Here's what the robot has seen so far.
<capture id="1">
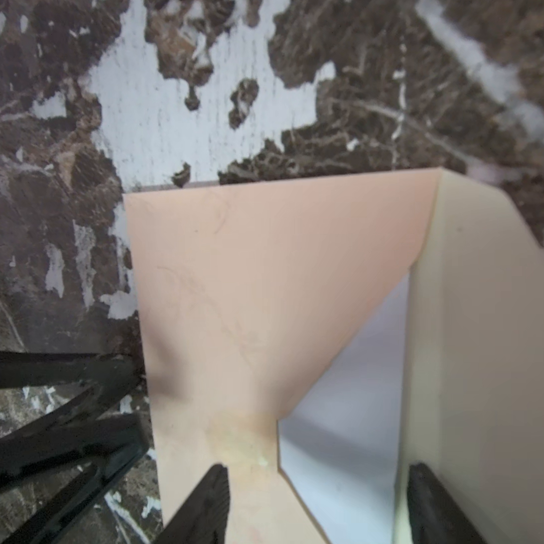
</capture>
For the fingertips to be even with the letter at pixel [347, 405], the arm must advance 0.4 inches.
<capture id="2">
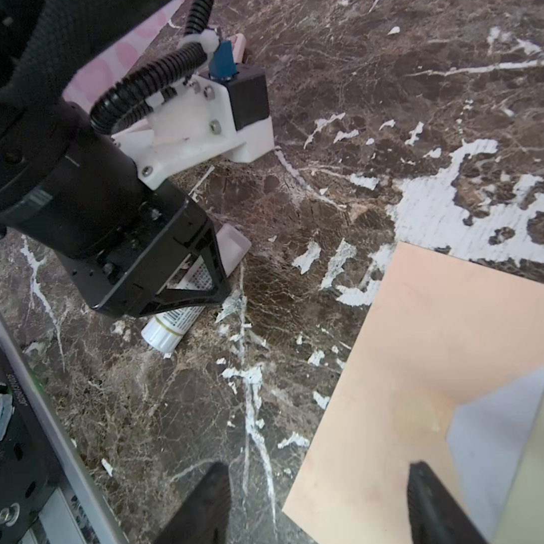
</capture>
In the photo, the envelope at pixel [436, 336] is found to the right of the gripper.
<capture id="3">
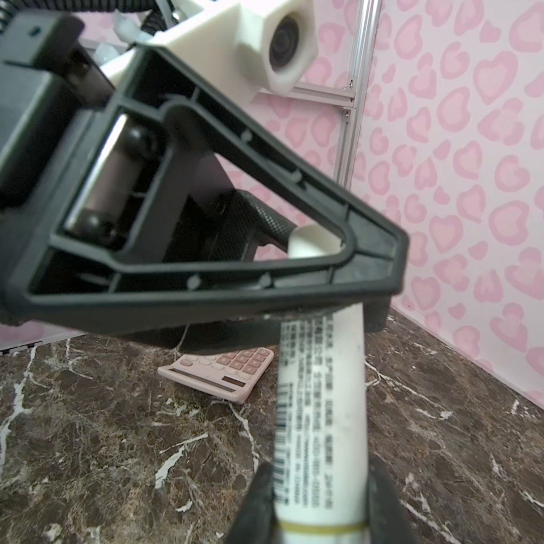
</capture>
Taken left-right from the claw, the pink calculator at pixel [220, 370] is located 5.2 inches to the left.
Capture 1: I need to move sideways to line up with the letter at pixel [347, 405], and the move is 0.4 inches to the right.
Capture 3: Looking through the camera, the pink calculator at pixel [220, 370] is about 19.0 inches away.
